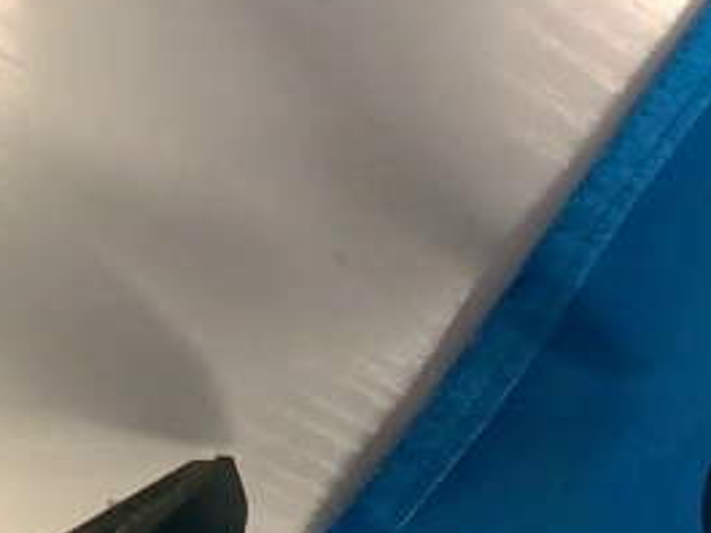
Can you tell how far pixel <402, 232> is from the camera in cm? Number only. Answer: 14.6
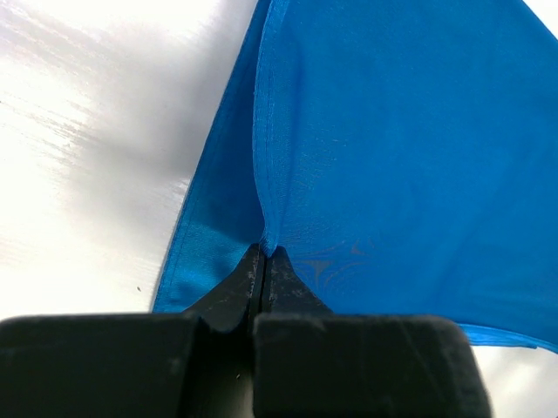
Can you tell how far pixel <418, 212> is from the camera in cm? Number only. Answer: 24.1
